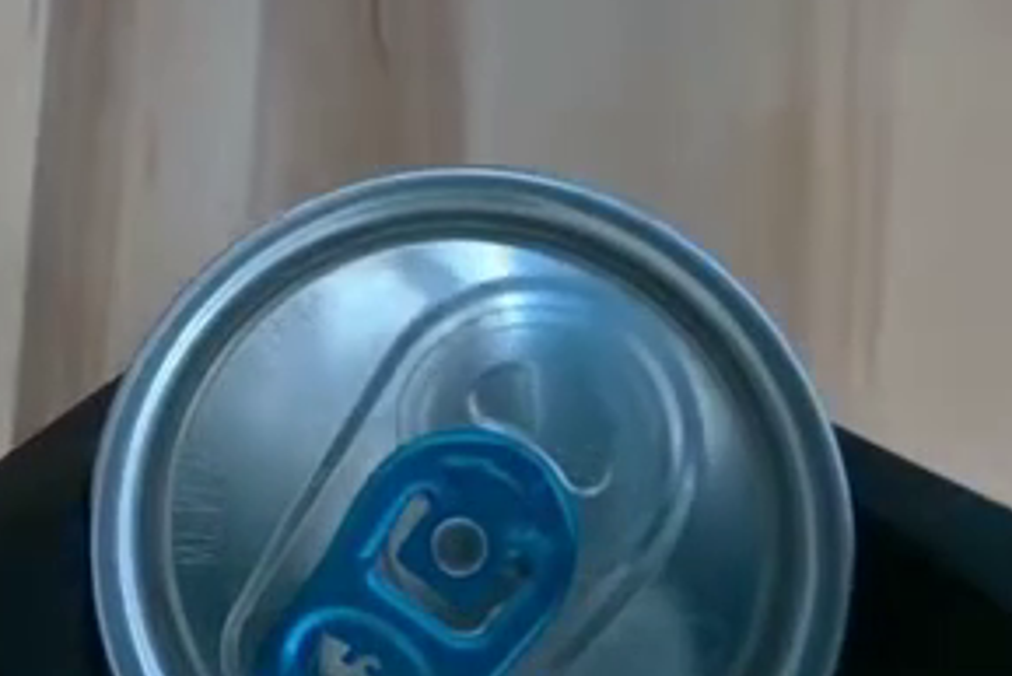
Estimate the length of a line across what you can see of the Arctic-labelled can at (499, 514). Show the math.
Actual size ≈ 4.8 cm
Edges: (96, 514), (849, 514)
Size in pixels = 849 − 96 = 753 px
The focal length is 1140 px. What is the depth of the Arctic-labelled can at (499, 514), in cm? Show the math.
Depth = focal length × actual size / size in pixels = 1140 × 4.8 / 753 = 7.3 cm
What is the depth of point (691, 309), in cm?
7.5
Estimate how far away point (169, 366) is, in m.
0.077
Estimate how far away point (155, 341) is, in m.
0.077
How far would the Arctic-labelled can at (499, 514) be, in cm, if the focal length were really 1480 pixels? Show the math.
Depth = focal length × actual size / size in pixels = 1480 × 4.8 / 753 = 9.4 cm
